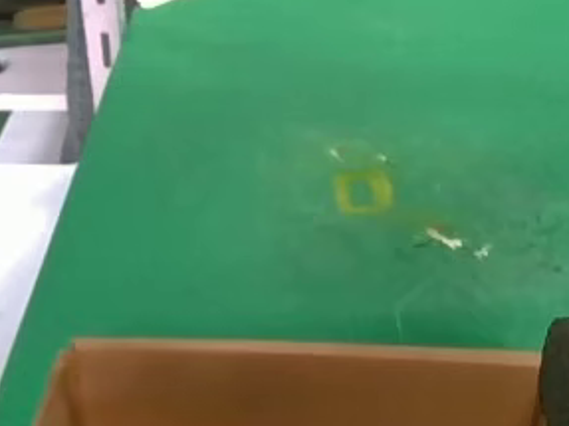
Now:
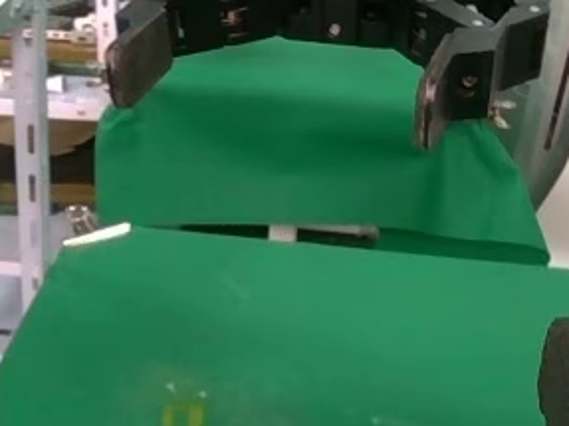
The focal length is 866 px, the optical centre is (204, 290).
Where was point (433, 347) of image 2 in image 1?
out of view
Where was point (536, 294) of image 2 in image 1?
out of view
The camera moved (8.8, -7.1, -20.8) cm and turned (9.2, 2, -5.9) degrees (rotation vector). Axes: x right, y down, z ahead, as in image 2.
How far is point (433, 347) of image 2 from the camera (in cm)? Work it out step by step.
Match in image 1: out of view, so can't triangulate
Depth by eye ≈ 77.3 cm
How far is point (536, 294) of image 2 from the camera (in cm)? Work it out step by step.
Match in image 1: out of view, so can't triangulate
Depth by eye ≈ 85.4 cm
